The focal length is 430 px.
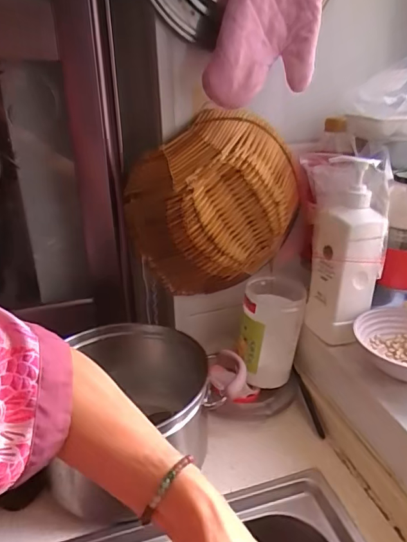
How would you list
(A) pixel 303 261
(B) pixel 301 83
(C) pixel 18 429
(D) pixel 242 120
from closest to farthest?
(C) pixel 18 429 < (B) pixel 301 83 < (D) pixel 242 120 < (A) pixel 303 261

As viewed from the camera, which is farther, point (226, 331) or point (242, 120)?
point (226, 331)

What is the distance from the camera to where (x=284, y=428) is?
2.275ft

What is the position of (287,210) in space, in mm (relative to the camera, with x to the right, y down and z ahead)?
(140, -101, 716)

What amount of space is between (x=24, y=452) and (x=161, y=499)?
0.319 feet

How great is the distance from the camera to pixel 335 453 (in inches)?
25.96

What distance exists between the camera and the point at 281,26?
59.1 cm

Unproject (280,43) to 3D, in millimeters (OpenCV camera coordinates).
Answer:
(107, -316, 587)

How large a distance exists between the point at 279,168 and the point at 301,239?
154 millimetres

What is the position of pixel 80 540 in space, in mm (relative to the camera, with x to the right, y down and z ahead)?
(-151, 330, 544)

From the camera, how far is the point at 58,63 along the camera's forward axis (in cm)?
60.9

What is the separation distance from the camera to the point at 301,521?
575 millimetres

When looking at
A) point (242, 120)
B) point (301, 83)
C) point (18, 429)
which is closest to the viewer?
point (18, 429)

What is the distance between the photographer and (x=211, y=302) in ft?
2.628

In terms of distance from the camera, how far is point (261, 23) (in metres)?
0.573

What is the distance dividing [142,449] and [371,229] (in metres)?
0.458

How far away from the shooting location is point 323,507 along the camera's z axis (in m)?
0.582

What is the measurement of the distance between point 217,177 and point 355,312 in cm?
29.8

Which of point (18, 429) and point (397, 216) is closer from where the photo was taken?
point (18, 429)

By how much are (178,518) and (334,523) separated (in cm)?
37.0

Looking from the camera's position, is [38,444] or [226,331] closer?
[38,444]

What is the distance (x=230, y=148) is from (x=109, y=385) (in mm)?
421

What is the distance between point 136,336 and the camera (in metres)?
0.714
